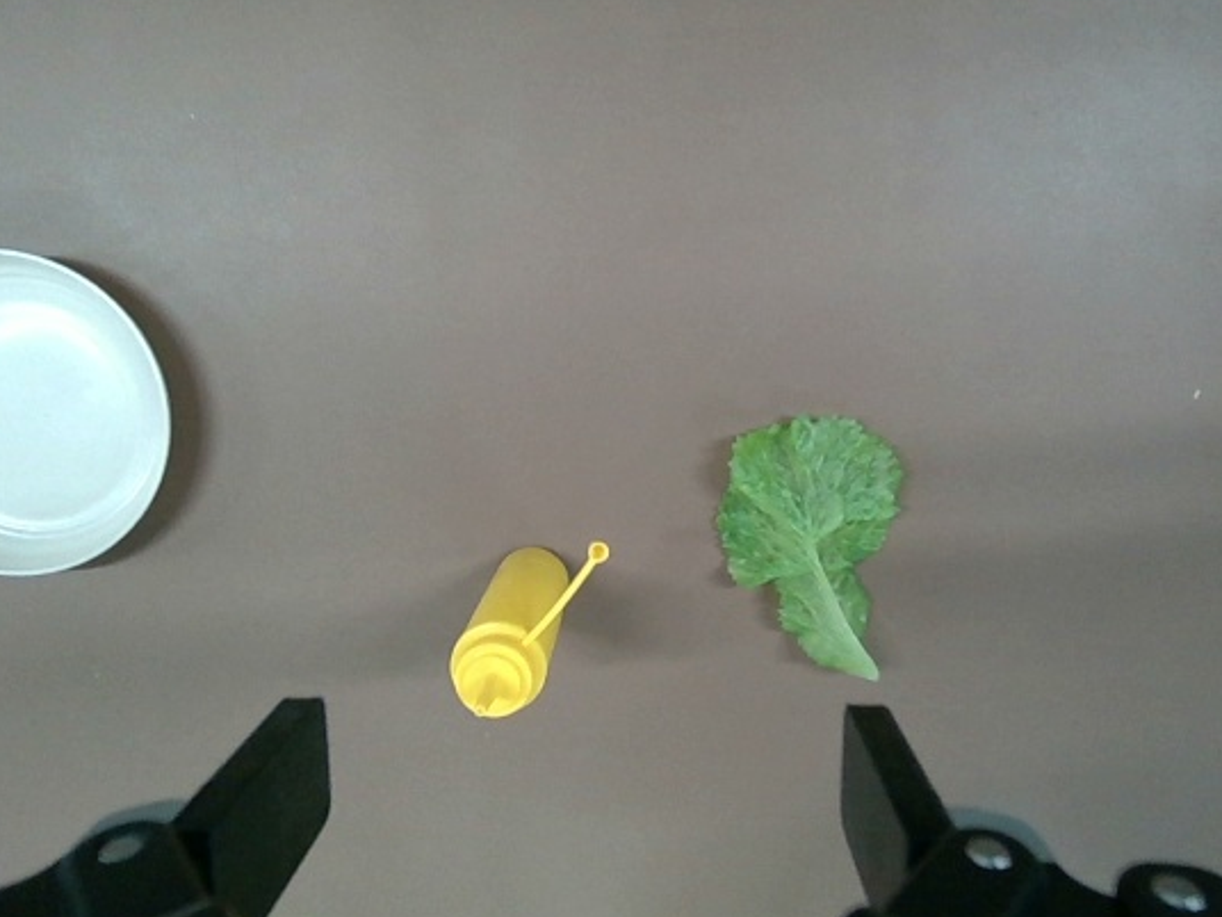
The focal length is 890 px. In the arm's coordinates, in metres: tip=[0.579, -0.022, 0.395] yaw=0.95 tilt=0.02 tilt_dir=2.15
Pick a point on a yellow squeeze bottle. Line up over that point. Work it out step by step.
Yellow squeeze bottle: pixel (504, 646)
Spot straight below the gripper: (624, 438)
Error right in the image ~ -0.058 m
Error up in the image ~ -0.081 m
Image right, in the arm's axes = (cos(yaw), sin(yaw)) = (cos(0.95), sin(0.95)) = (0.582, 0.813)
Image up, in the arm's axes = (-sin(yaw), cos(yaw)) = (-0.813, 0.582)
Move = error right * image right + error up * image up = -0.058 * (0.582, 0.813) + (-0.081) * (-0.813, 0.582) = (0.032, -0.094) m
New position = tip + move = (0.579, -0.022) + (0.032, -0.094) = (0.611, -0.116) m
Distance to move = sqrt(0.032**2 + (-0.094)**2) = 0.099 m
Already lined up (within 0.02 m)? 0.099 >= 0.02, so no
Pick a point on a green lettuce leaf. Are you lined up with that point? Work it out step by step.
Green lettuce leaf: pixel (810, 505)
Spot straight below the gripper: (624, 438)
Error right in the image ~ 0.115 m
Error up in the image ~ -0.042 m
Image right, in the arm's axes = (cos(yaw), sin(yaw)) = (cos(0.95), sin(0.95)) = (0.582, 0.813)
Image up, in the arm's axes = (-sin(yaw), cos(yaw)) = (-0.813, 0.582)
Move = error right * image right + error up * image up = 0.115 * (0.582, 0.813) + (-0.042) * (-0.813, 0.582) = (0.101, 0.069) m
New position = tip + move = (0.579, -0.022) + (0.101, 0.069) = (0.680, 0.047) m
Distance to move = sqrt(0.101**2 + 0.069**2) = 0.122 m
Lined up (within 0.02 m)? 0.122 >= 0.02, so no
